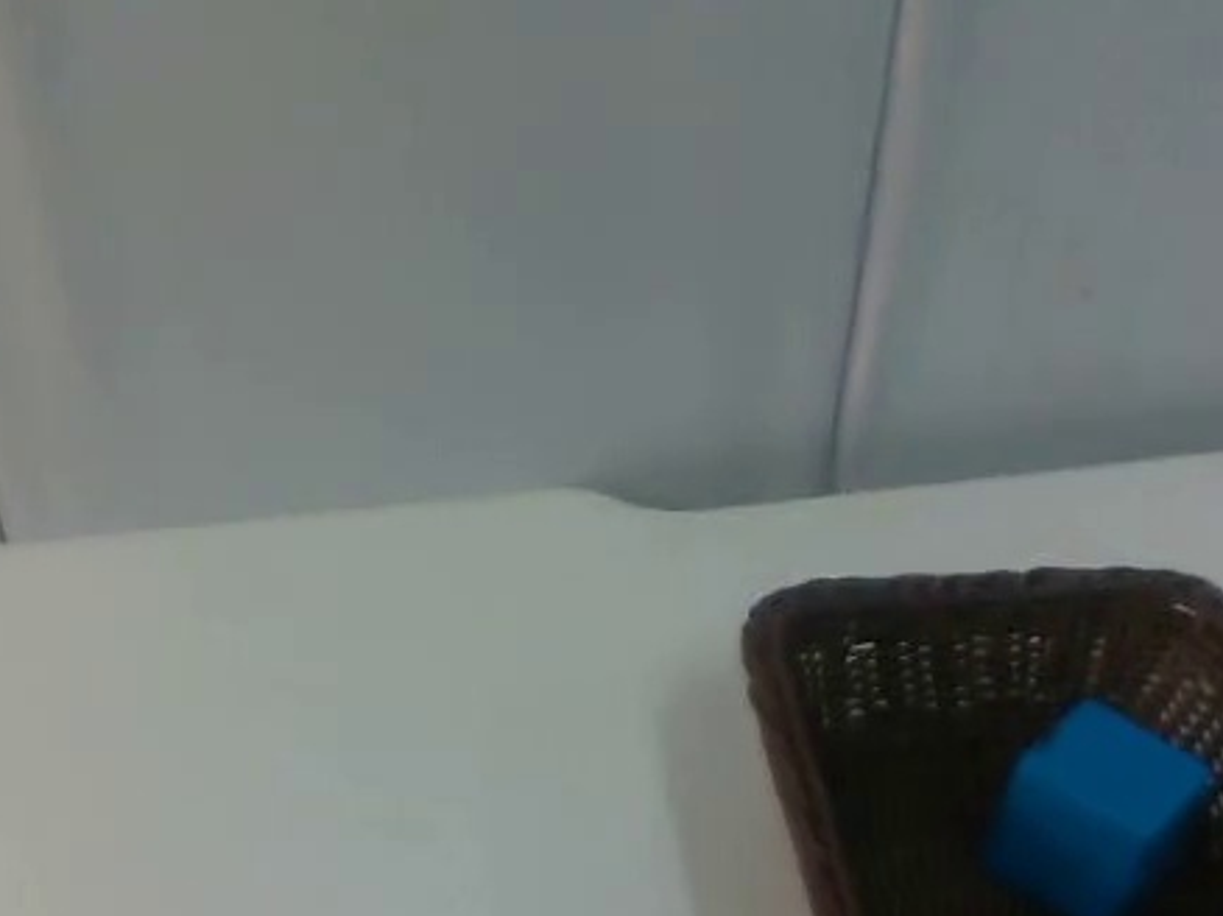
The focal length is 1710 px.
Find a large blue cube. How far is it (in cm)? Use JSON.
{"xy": [1095, 811], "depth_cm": 57.1}
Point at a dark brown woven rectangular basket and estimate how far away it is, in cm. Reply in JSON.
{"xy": [850, 911], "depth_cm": 53.7}
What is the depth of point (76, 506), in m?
0.78
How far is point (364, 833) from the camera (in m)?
0.66
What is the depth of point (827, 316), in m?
0.78
